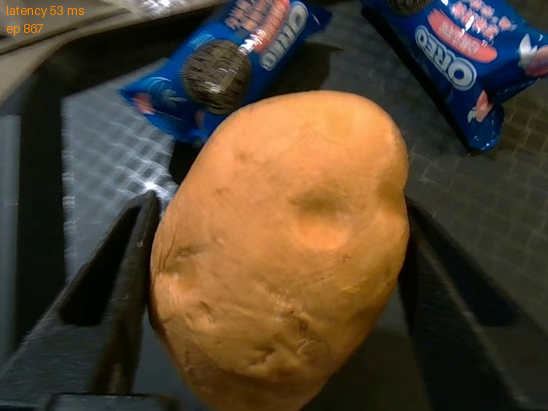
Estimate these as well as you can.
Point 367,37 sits 28.3 centimeters from the camera.
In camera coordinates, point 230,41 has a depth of 22.2 centimeters.
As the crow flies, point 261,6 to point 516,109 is 16.5 centimeters.
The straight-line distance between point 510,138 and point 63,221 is 26.3 centimeters.
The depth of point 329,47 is 27.8 centimeters.
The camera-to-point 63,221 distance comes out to 22.2 centimeters.
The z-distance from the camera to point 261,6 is 23.5 centimeters.
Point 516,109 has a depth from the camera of 26.3 centimeters.
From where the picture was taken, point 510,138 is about 25.5 centimeters away.
